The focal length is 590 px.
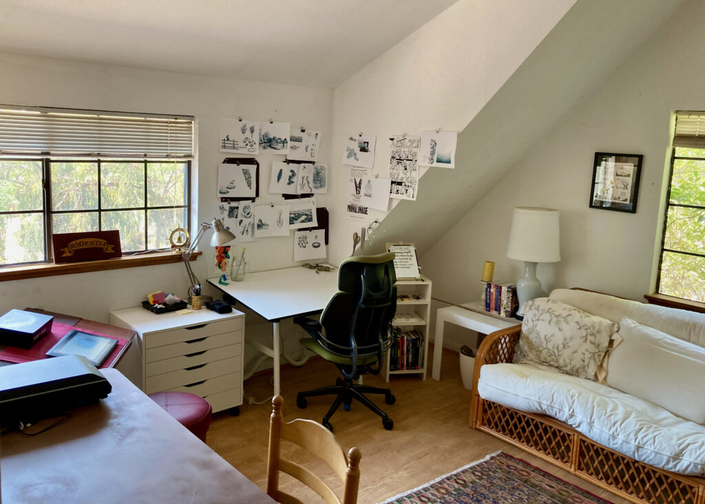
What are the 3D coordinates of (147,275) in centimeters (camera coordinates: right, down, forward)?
(-123, 14, 354)

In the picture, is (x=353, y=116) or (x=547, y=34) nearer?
(x=547, y=34)

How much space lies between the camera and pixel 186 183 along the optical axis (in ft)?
12.2

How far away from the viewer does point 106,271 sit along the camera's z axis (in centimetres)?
337

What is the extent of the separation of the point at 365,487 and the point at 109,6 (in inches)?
98.6

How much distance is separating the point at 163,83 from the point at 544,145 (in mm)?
2461

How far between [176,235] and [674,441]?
2910 mm

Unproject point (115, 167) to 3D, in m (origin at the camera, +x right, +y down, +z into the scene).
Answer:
(-1.38, -0.49, 3.43)

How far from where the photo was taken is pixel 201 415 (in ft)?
8.46

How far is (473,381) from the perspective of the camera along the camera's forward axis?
338cm

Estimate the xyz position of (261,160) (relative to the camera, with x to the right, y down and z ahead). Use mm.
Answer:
(-611, -615, 3943)

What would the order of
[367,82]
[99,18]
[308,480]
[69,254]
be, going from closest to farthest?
[308,480] → [99,18] → [69,254] → [367,82]

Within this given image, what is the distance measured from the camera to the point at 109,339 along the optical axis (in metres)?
2.87

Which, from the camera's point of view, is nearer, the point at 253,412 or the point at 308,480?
the point at 308,480

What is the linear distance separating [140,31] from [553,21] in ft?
6.52

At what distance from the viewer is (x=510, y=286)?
3.91 meters

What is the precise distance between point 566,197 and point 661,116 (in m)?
0.75

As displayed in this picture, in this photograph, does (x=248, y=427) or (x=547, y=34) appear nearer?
(x=547, y=34)

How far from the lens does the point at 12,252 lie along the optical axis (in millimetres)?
3135

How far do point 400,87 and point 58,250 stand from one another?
86.4 inches

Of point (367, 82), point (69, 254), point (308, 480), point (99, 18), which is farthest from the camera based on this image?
point (367, 82)

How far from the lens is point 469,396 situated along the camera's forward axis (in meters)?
3.86

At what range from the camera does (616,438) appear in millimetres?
2684
